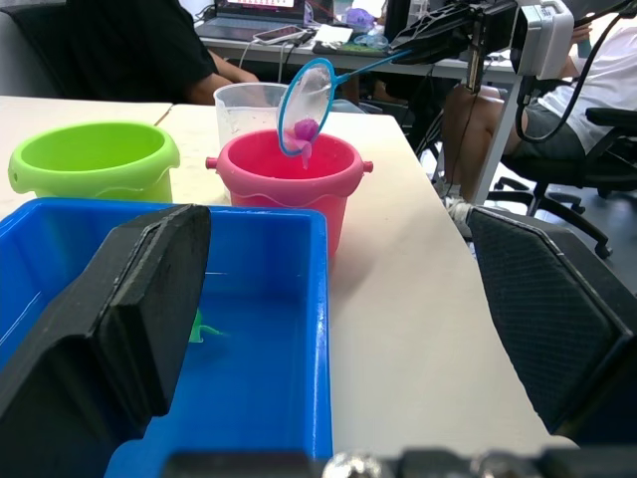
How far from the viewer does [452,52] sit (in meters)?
0.355

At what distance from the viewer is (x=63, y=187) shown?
0.854 ft

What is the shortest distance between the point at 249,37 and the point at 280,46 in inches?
4.64

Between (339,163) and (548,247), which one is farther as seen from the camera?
(339,163)

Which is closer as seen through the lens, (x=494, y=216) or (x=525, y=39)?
(x=494, y=216)

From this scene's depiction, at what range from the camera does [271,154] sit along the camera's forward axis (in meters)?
0.341

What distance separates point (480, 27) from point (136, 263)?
0.360m

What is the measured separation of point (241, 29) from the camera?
121.9 centimetres

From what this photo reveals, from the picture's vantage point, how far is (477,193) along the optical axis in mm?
1335

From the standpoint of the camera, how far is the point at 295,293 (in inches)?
10.84

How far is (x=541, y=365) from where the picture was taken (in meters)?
0.071

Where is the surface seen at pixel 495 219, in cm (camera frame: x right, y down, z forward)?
(4.0, -0.4, 8.7)

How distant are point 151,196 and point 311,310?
0.169m

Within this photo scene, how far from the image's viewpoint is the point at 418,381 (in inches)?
9.60

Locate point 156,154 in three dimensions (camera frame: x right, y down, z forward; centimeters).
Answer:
(-11.9, -6.3, 29.1)

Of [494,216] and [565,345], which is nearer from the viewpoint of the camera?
[565,345]

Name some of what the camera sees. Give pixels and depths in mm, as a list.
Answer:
- pink fish (305,128): 311 mm

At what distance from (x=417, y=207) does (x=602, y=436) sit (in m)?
0.373
